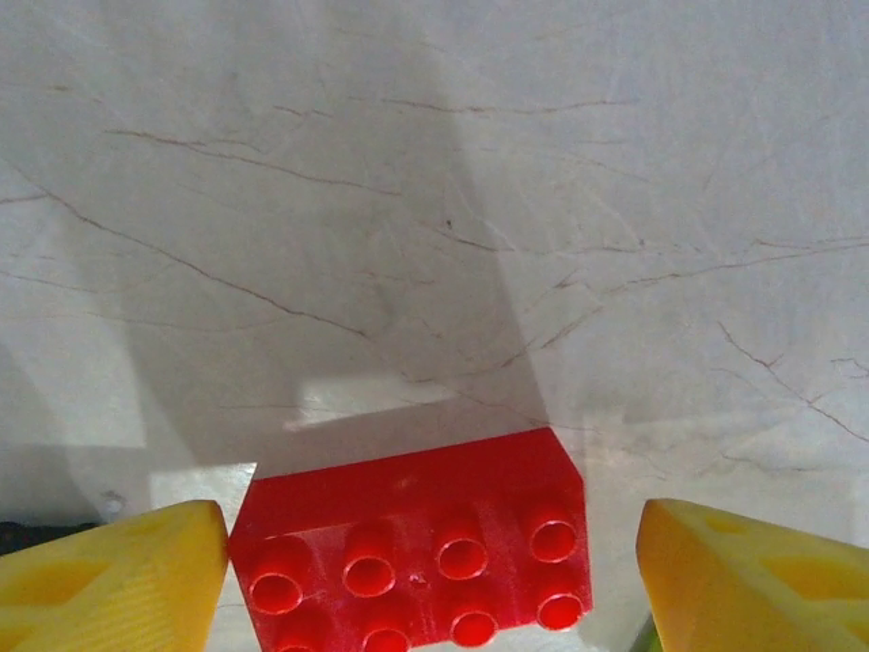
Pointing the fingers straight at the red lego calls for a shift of 0.4 cm to the right and 0.1 cm down.
